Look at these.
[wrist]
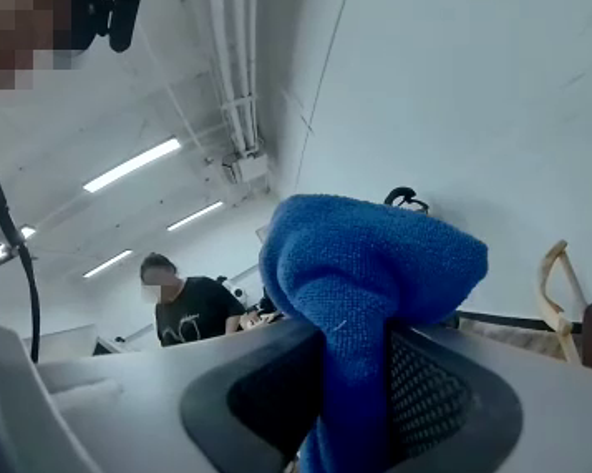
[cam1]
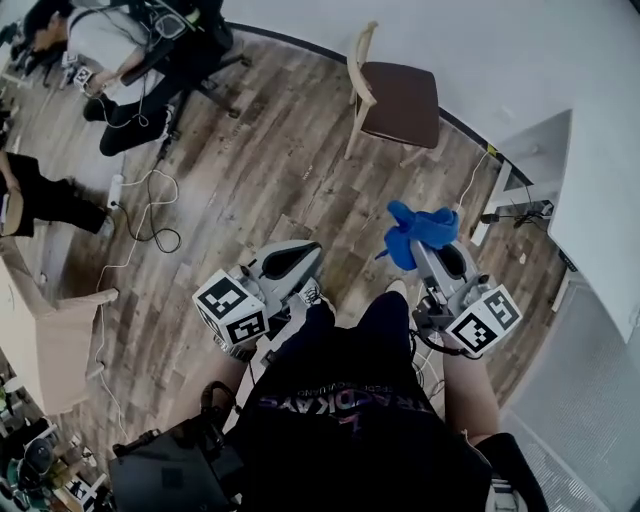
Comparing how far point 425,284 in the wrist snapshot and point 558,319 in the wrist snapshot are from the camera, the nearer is point 425,284 in the wrist snapshot.
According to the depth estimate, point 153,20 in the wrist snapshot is 75.1 inches from the camera.
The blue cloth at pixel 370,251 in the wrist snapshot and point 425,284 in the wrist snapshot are 1.1 inches apart.
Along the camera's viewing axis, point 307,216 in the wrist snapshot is 4.0 inches out.
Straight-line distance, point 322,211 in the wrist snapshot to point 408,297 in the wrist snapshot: 2.0 inches.
